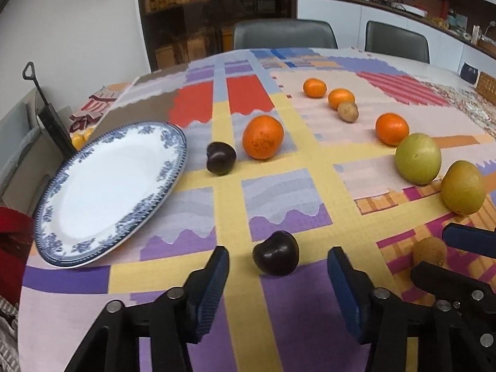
Depth of the blue-rimmed white plate @ [111, 187] from the viewer? (Unit: centimetres) 18.5
Planning a pinch grasp on the dark plum @ [275, 253]: how wide is it? (Unit: centimetres) 2.7
To pick up the large orange @ [263, 137], how wide is it across? (Unit: centimetres) 3.6
Depth-wise, which is further back, the potato @ [347, 112] or the dark plum @ [275, 253]? potato
